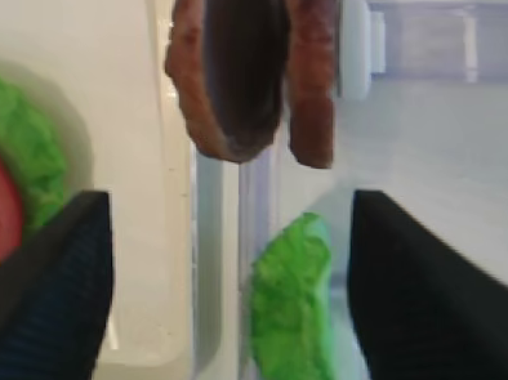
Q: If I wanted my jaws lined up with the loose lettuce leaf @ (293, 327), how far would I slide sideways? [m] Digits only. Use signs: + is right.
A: +0.029
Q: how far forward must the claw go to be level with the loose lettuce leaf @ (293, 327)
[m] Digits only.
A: 0.124
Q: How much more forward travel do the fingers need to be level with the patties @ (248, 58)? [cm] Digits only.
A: 11.7
